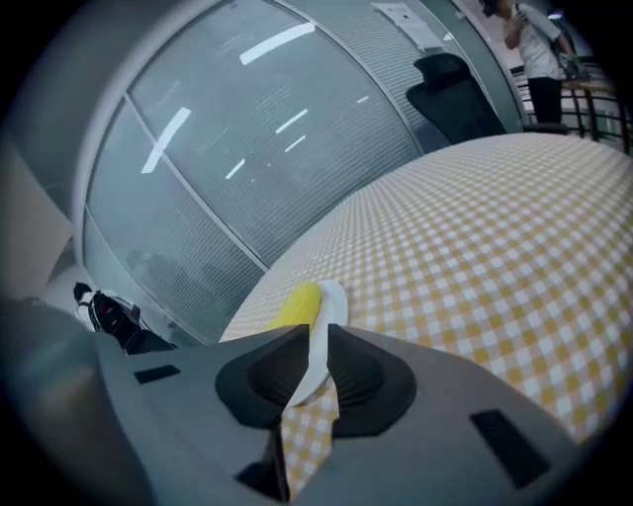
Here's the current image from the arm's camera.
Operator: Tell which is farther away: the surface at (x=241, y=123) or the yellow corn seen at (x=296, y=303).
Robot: the surface at (x=241, y=123)
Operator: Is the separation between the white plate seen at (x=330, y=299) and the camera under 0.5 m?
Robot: yes
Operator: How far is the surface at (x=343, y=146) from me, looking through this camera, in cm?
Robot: 60.7 cm
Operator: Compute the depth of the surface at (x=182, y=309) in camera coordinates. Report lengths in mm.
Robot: 909 mm
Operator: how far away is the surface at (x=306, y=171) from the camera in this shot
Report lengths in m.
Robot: 0.642 m
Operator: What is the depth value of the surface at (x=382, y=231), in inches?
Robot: 10.4 in
